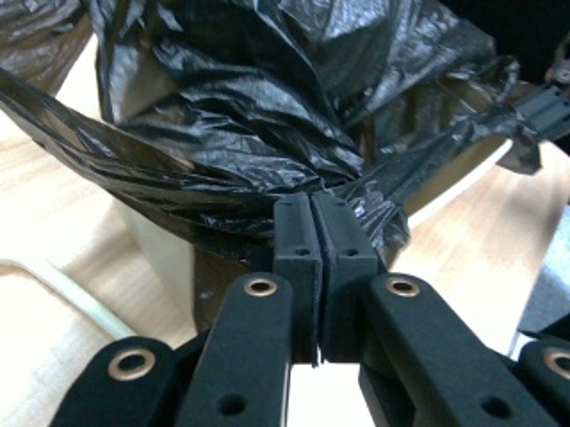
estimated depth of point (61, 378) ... 7.7 in
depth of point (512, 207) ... 15.9 in
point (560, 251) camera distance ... 54.3 in
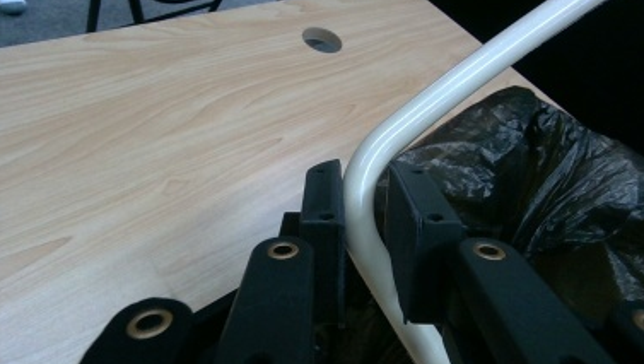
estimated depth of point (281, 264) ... 2.7 in
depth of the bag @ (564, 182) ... 7.8 in
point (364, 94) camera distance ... 16.0 in
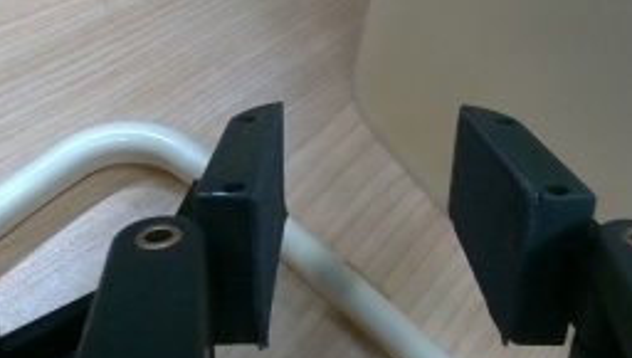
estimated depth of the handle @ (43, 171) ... 5.8 in
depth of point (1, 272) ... 5.6 in
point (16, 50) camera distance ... 6.6 in
